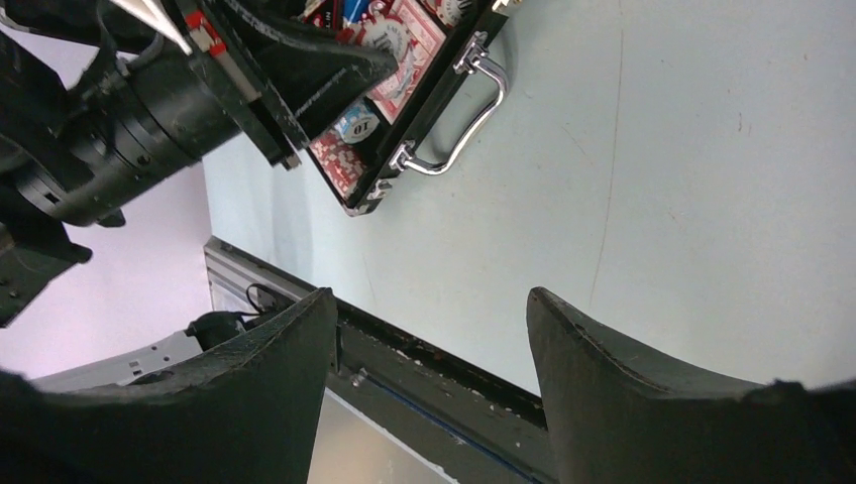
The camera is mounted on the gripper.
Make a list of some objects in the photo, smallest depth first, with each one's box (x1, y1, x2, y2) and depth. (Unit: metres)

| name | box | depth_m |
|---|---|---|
| black case with handle | [307, 0, 519, 216] | 0.301 |
| red playing card box | [376, 0, 445, 123] | 0.332 |

